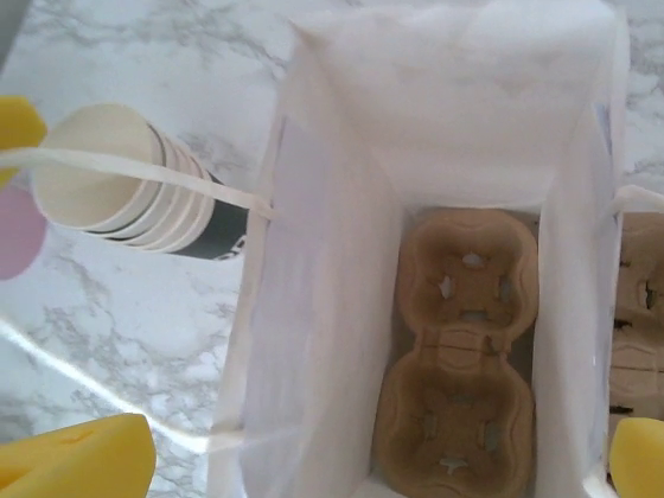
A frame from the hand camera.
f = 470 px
What's the depth of the brown pulp cup carrier seen at x=457, y=407 in this frame? Answer in a sentence. The camera is separated from the brown pulp cup carrier seen at x=457, y=407 by 35.5 centimetres.
Which way is the brown pulp cup carrier seen at x=457, y=407, left or right of the gripper jaws? Answer in a sentence. With respect to the fingers, the brown pulp cup carrier seen at x=457, y=407 is located on the right.
